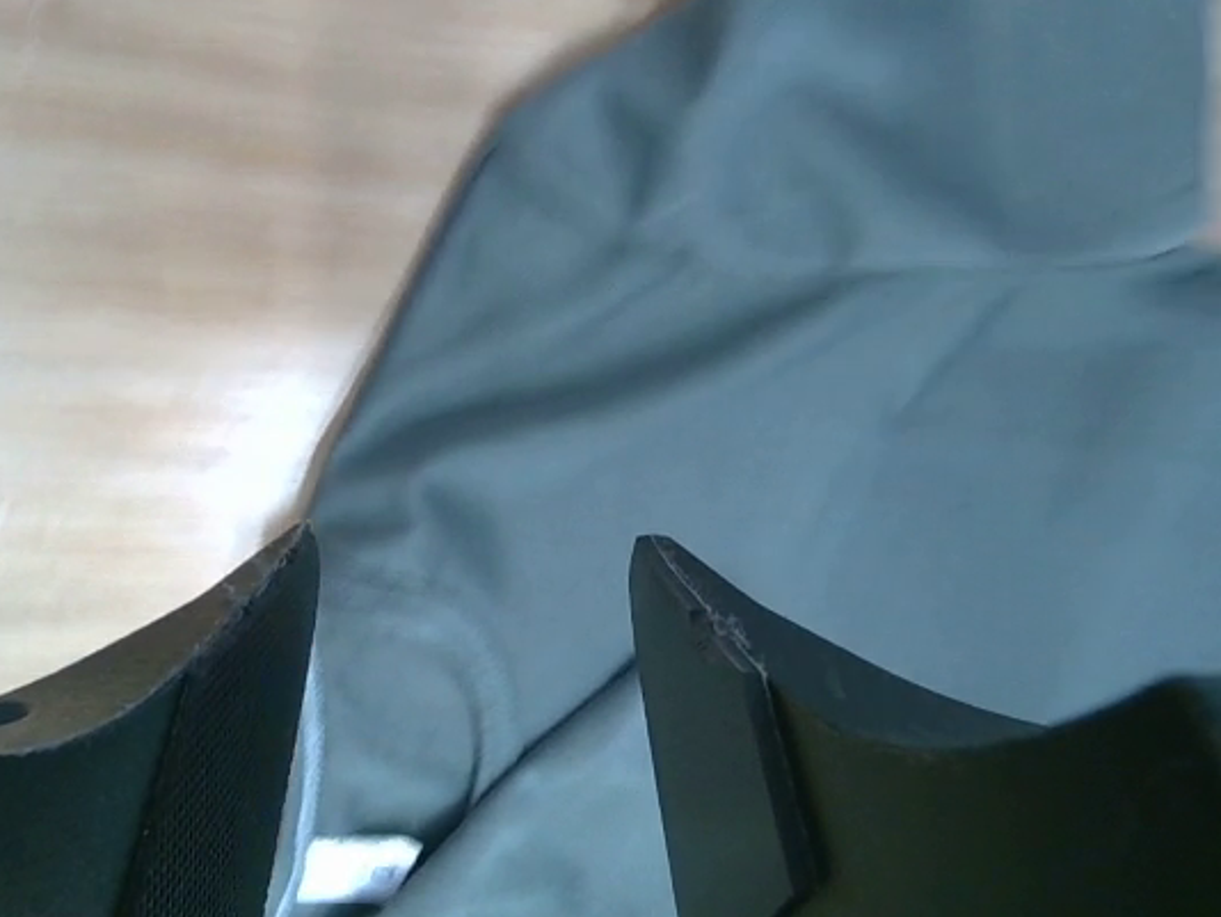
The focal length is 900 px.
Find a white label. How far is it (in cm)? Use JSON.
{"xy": [348, 867], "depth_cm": 26.2}
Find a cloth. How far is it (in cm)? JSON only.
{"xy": [826, 291], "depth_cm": 22.9}
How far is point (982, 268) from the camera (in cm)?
24.0
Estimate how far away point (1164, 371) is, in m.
0.28
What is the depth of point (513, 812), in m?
0.27
